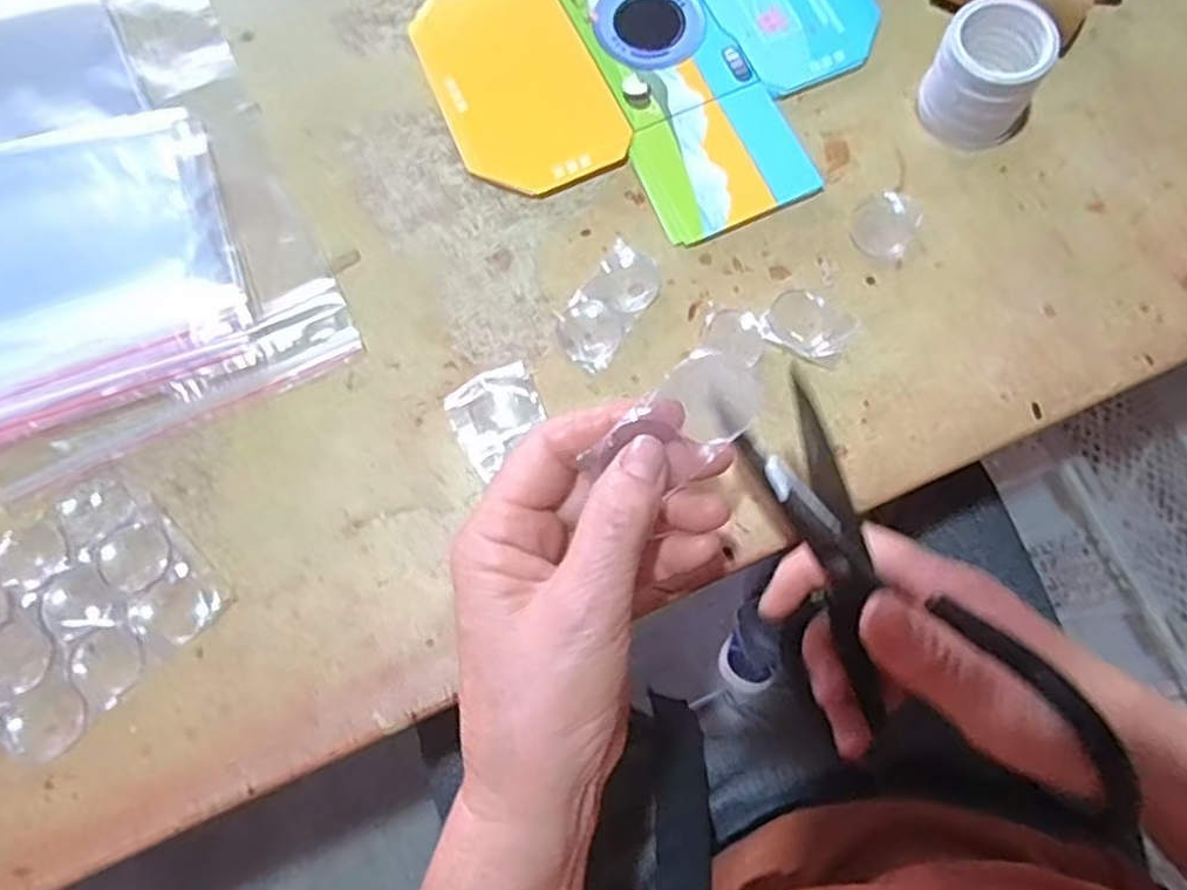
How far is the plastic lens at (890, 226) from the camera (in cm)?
36.3
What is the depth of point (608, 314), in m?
0.36
